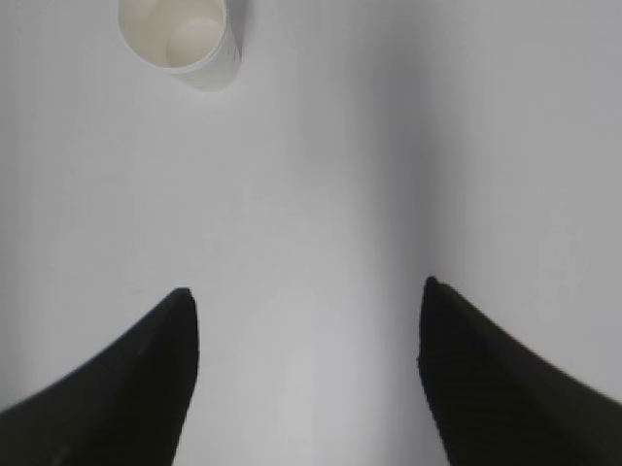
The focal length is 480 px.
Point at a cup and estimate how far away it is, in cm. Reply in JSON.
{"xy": [185, 38], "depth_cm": 41.0}
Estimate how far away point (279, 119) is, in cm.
40.6
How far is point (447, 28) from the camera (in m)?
0.400
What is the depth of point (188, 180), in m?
0.409
